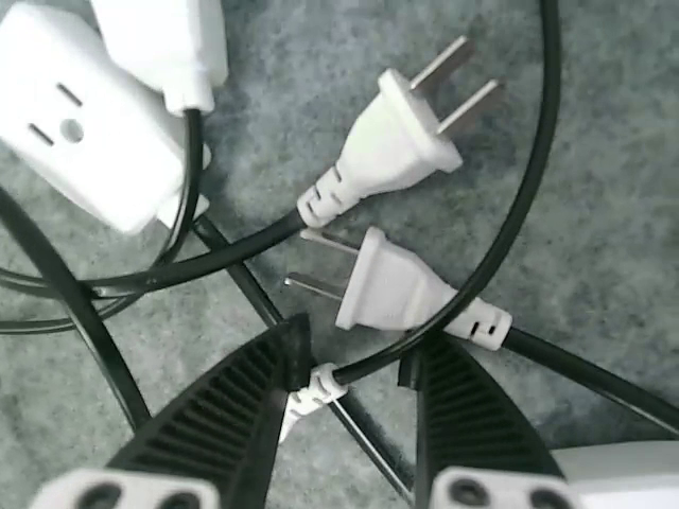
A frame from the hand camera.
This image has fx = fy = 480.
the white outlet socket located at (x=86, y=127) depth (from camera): 4.2 inches
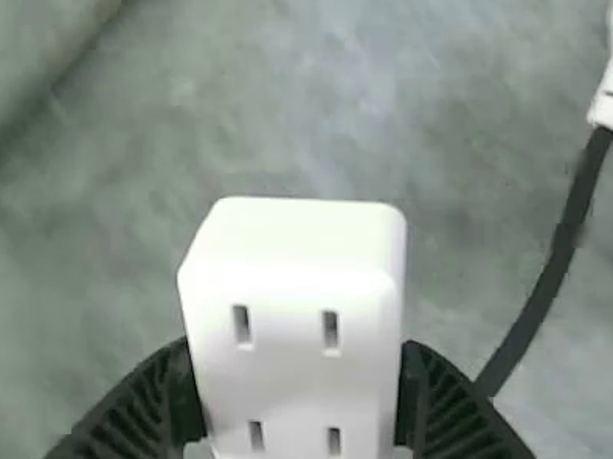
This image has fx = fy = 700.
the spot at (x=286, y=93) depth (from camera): 6.8 inches
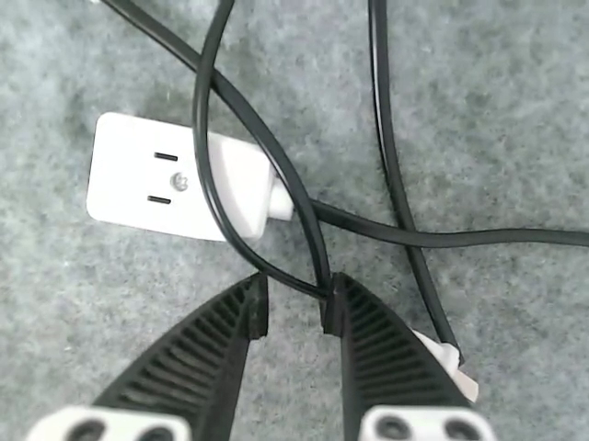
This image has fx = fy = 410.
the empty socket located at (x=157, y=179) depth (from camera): 4.5 inches
